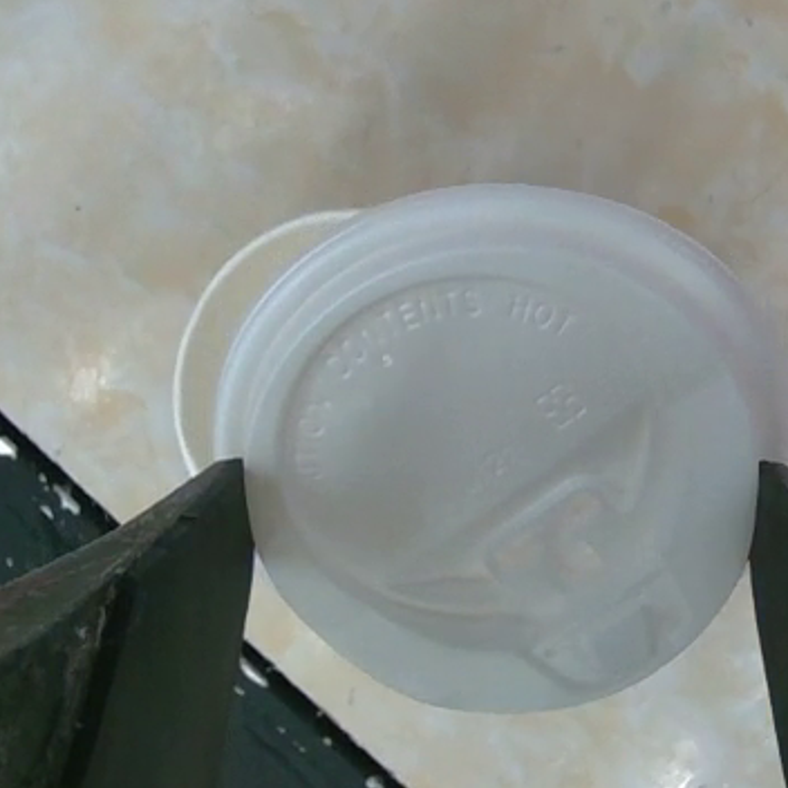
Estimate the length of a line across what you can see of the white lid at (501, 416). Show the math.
True span ≈ 8.2 cm
Edges: (401, 690), (583, 196)
Apparent span = √((583 − 401)² + (690 − 196)²) = 526 px
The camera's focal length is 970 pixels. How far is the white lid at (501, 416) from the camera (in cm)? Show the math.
Depth = focal length × true span / apparent span = 970 × 8.2 / 526 = 15.1 cm
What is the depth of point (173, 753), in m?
0.10
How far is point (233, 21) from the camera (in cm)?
35.0
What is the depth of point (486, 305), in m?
0.14
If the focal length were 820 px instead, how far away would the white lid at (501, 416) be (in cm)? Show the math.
Depth = focal length × true span / apparent span = 820 × 8.2 / 526 = 12.8 cm
